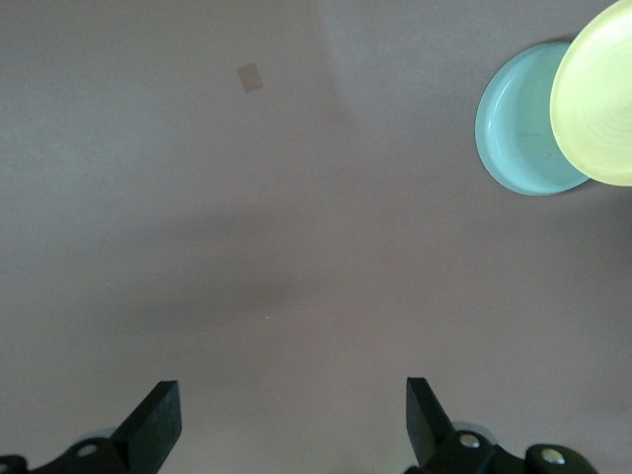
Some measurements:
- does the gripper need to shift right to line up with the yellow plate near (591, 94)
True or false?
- True.
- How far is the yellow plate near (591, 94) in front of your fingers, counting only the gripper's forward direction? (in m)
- 0.224 m.
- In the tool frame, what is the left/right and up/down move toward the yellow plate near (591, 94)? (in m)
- Right: 0.276 m; up: 0.187 m.
